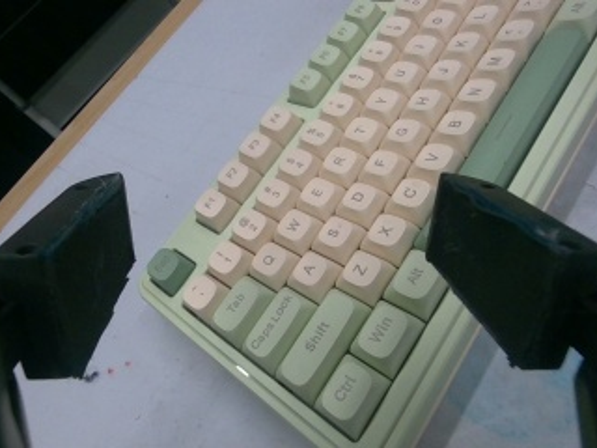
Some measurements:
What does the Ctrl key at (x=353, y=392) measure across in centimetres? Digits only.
1.7
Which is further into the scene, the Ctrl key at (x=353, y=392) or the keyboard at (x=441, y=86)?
keyboard
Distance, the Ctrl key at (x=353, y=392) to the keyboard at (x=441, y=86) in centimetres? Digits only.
14.0
